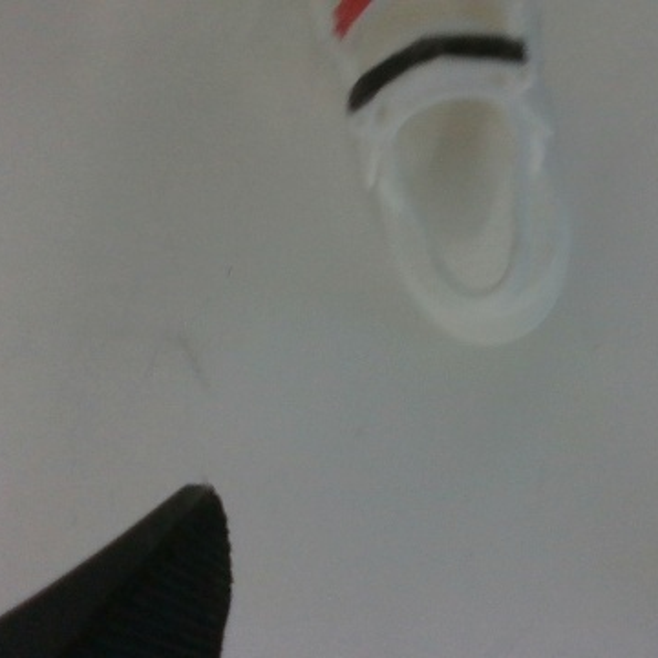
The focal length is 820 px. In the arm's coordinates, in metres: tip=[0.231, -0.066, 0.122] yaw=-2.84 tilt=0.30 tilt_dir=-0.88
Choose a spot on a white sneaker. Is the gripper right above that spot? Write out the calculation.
White sneaker: at (434, 55)
Where the gripper would land: (496, 417)
Error right in the image ≈ -0.012 m
Error up in the image ≈ 0.086 m
Image right, in the arm's axes = (cos(yaw), sin(yaw)) = (cos(-2.84), sin(-2.84)) = (-0.955, -0.297)
Image up, in the arm's axes = (-sin(yaw), cos(yaw)) = (0.297, -0.955)
Move = error right * image right + error up * image up = -0.012 * (-0.955, -0.297) + 0.086 * (0.297, -0.955) = (0.037, -0.079) m
Goal = tip + move = (0.231, -0.066) + (0.037, -0.079) = (0.268, -0.145) m
Distance to move = sqrt(0.037^2 + (-0.079)^2) = 0.087 m
Lined up (within 0.02 m)? 0.087 >= 0.02, so no
